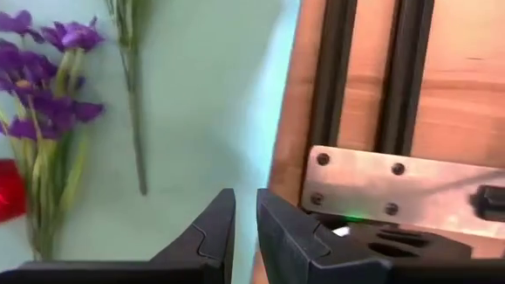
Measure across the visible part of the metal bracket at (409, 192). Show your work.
True size ≈ 12.3 cm
Endpoints: (304, 179), (470, 200)
Size in pixels = √((470 - 304)² + (200 - 179)²) = 167 px
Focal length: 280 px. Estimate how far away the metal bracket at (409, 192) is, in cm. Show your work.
Depth = focal length × true size / size in pixels = 280 × 12.3 / 167 = 20.6 cm
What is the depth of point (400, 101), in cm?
22.0
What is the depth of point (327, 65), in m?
0.22
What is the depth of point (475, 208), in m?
0.21
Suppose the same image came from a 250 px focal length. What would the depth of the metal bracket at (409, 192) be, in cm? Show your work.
Depth = focal length × true size / size in pixels = 250 × 12.3 / 167 = 18.4 cm
